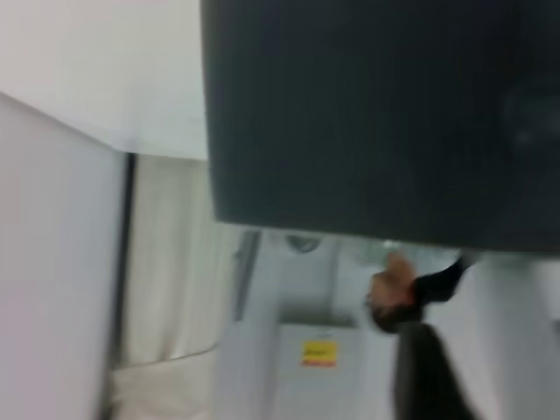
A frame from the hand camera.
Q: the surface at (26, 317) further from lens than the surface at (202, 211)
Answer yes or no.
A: no
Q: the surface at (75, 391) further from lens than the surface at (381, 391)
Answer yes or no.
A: no
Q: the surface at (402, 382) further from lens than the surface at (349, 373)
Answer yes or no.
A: no
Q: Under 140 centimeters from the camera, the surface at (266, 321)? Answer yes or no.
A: no
